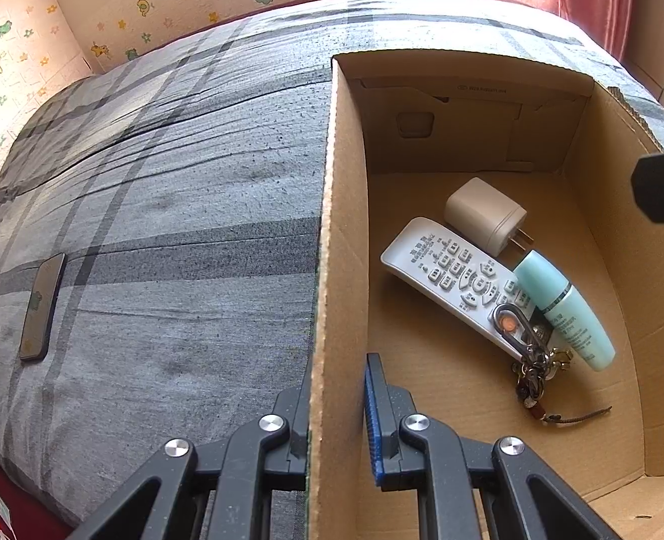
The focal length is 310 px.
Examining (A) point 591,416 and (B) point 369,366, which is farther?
(A) point 591,416

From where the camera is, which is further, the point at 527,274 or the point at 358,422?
the point at 527,274

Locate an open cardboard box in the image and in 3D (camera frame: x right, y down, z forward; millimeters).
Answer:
[342, 238], at (3, -11, 105)

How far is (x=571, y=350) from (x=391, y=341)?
0.12 m

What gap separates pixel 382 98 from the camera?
0.659 ft

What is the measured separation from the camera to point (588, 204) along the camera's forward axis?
7.75 inches

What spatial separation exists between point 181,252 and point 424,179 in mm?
224

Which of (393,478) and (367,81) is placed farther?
(367,81)

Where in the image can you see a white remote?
(452,273)

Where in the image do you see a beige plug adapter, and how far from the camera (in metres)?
(487,213), 0.190 metres

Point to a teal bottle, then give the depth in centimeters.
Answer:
(565, 311), 13.7 centimeters

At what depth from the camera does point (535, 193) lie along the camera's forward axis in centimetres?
22.6

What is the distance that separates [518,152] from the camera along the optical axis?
0.23m

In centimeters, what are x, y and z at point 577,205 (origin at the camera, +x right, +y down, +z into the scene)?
(22.3, -6.2, 21.2)

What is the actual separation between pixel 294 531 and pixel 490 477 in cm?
13.8

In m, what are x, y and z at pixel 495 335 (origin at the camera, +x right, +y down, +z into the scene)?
(0.093, 0.037, 0.156)

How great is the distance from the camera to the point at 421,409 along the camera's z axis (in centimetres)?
16.0

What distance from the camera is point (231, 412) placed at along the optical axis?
17.6cm

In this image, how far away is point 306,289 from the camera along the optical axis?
215mm

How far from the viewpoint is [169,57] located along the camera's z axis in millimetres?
612

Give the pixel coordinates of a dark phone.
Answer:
[42, 308]

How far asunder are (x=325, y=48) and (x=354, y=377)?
0.55 metres
